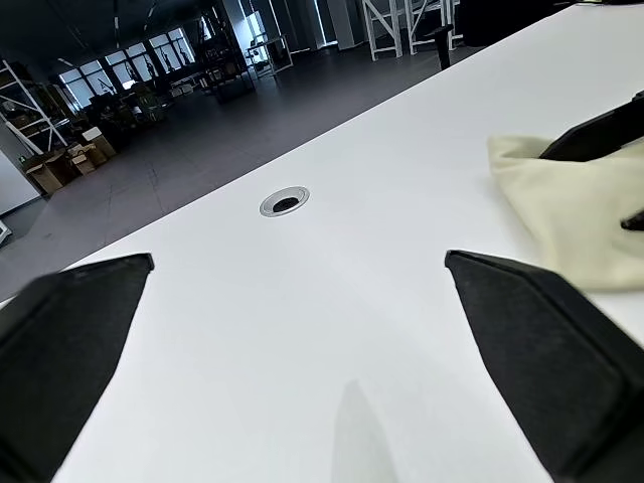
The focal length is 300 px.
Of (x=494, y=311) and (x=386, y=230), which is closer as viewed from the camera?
(x=494, y=311)

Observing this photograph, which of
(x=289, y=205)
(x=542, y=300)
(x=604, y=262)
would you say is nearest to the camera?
(x=542, y=300)

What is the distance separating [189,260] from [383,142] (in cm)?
27.6

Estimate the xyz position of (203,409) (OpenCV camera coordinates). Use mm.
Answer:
(-70, 94, 184)

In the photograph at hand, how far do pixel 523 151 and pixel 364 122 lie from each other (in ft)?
0.847

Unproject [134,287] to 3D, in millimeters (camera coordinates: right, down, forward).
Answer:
(-54, 10, 89)

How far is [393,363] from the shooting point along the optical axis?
170 millimetres

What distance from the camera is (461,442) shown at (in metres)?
0.134

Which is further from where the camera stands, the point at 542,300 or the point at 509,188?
the point at 509,188

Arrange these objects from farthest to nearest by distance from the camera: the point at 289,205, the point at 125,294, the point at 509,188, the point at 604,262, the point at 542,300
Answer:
the point at 289,205 → the point at 509,188 → the point at 604,262 → the point at 125,294 → the point at 542,300

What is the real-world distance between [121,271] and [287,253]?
19.6cm

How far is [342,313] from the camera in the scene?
0.679 feet

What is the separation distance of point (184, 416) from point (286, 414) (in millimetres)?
66

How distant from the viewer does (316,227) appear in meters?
0.295

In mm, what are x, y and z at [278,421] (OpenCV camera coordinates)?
(-22, 91, 165)

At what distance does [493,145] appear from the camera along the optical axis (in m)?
0.282

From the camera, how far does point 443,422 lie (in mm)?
142

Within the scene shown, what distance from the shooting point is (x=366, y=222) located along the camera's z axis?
0.276 m

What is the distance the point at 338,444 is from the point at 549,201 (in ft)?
0.682

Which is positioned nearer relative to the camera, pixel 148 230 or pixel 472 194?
pixel 472 194

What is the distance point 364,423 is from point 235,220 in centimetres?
26.3

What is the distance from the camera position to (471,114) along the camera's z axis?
376 mm

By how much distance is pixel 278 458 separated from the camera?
152 millimetres
